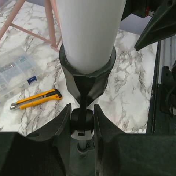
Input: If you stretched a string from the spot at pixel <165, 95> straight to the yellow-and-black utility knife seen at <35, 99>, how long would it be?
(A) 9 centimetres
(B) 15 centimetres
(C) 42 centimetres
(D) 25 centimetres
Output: (C) 42 centimetres
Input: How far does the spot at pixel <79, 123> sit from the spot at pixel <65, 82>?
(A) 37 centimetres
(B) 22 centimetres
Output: (A) 37 centimetres
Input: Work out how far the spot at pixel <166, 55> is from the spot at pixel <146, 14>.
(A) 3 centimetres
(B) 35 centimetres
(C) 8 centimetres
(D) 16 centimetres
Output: (B) 35 centimetres
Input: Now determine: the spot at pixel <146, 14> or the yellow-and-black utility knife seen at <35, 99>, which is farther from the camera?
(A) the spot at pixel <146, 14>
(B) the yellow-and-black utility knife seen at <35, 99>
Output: (B) the yellow-and-black utility knife seen at <35, 99>
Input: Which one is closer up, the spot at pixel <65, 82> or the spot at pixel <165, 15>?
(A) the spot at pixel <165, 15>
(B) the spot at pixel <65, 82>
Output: (A) the spot at pixel <165, 15>
